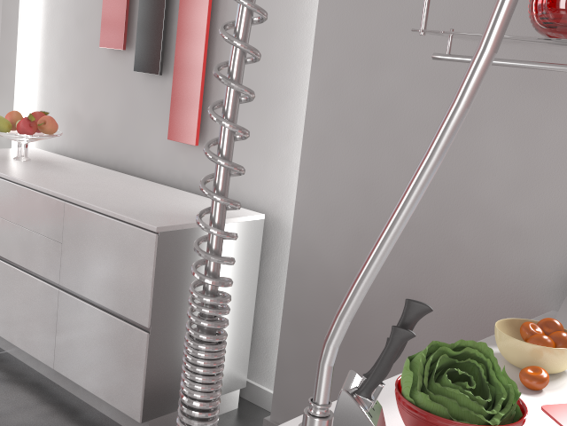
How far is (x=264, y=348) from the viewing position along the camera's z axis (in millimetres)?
3544

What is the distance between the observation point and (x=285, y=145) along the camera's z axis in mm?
3368

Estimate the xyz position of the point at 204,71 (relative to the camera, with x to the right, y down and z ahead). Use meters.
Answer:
(-0.37, -0.65, 3.59)

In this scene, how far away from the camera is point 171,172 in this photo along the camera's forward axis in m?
3.86

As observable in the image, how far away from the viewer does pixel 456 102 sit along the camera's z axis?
0.47 metres

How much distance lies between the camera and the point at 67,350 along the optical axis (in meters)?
3.36

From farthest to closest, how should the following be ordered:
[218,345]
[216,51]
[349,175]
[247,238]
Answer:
[216,51]
[247,238]
[349,175]
[218,345]

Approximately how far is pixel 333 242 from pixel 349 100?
1.75 feet

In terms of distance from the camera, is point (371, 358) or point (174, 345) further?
point (174, 345)

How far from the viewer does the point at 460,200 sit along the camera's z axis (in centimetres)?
263

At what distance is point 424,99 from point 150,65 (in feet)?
5.36

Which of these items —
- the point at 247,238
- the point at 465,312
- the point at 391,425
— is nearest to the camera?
the point at 391,425

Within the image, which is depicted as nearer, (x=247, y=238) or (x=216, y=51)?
(x=247, y=238)

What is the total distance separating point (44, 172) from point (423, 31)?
2.73m

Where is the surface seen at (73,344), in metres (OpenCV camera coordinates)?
(-0.89, 0.56, 3.33)

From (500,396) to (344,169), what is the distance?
1598 mm

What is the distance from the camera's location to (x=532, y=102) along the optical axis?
245 cm

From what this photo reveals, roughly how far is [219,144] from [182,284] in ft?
8.32

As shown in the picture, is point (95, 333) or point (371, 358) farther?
point (95, 333)

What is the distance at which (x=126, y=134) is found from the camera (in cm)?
407

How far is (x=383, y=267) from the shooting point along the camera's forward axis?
112 inches

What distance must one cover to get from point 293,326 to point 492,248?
0.91 metres

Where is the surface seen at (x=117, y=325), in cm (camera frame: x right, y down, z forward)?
(-66, 45, 312)
